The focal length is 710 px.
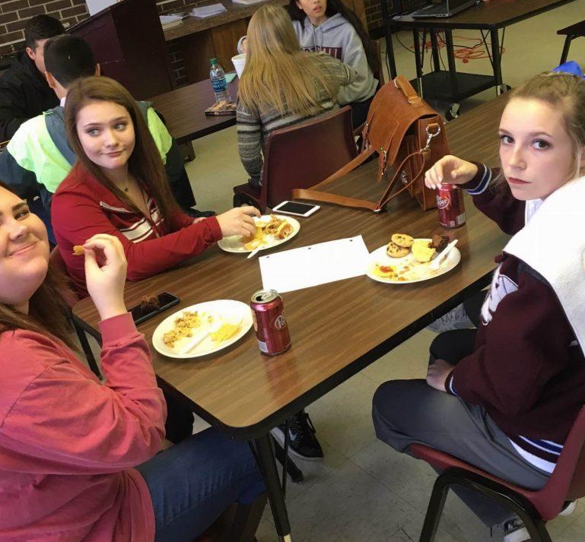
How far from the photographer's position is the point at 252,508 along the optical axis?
1.57m

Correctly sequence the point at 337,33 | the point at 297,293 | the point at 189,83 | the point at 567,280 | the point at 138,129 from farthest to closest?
the point at 189,83 → the point at 337,33 → the point at 138,129 → the point at 297,293 → the point at 567,280

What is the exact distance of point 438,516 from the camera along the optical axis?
4.96 ft

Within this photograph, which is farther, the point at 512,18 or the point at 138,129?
the point at 512,18

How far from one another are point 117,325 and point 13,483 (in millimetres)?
334

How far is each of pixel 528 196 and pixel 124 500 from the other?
0.99 meters

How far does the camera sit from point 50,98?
3.93 metres

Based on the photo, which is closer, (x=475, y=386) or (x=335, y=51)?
(x=475, y=386)

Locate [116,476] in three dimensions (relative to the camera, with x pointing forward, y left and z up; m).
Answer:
(1.37, 0.34, -0.39)

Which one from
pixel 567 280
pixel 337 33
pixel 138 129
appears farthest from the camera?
pixel 337 33

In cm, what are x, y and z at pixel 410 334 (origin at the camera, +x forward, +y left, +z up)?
(145, -24, -13)

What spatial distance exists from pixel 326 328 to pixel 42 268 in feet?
1.90

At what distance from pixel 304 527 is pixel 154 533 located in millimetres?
714

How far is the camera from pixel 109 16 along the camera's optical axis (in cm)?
420

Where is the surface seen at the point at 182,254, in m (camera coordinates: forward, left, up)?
(1.89, 0.29, 0.04)

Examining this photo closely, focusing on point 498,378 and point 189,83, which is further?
point 189,83

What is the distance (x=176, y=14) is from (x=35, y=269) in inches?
198

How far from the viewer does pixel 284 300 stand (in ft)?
5.39

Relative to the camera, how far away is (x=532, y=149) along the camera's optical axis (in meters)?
1.39

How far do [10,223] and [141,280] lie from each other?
2.09ft

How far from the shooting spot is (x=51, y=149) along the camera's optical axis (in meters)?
2.75

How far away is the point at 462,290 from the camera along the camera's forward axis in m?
1.53

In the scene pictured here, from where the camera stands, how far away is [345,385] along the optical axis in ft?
8.23
